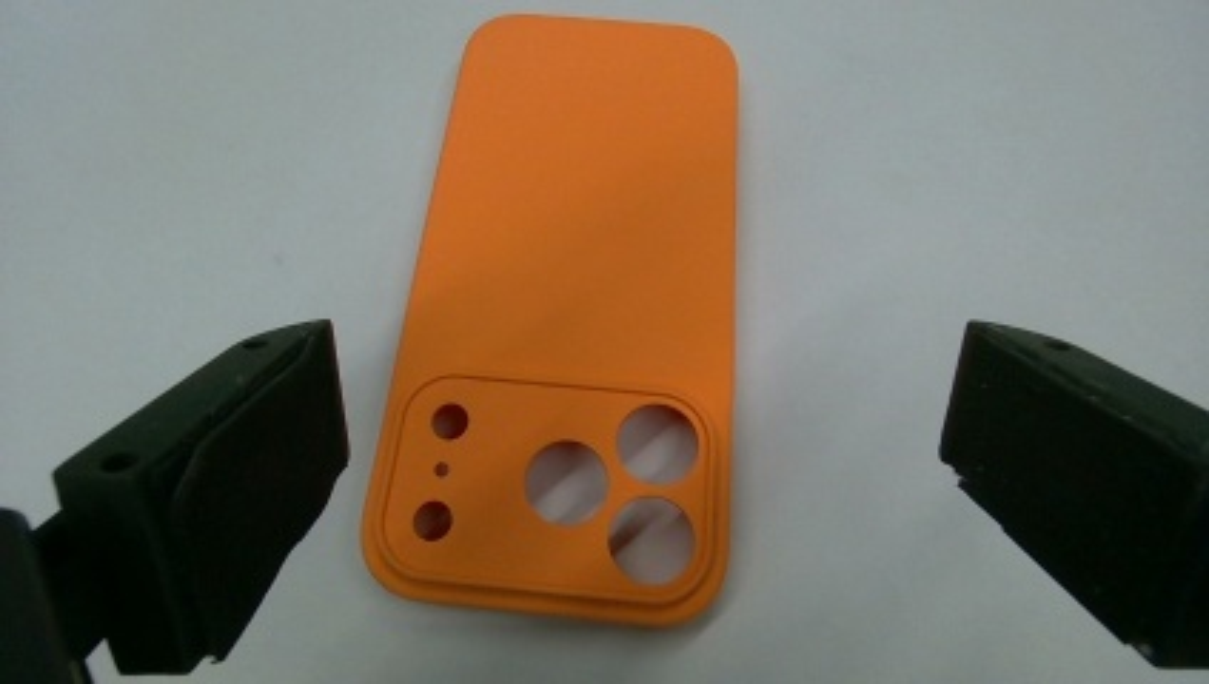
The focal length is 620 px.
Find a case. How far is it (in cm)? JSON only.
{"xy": [585, 243], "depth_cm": 14.9}
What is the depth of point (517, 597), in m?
0.121
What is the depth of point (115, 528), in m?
0.057
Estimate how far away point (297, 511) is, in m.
0.077
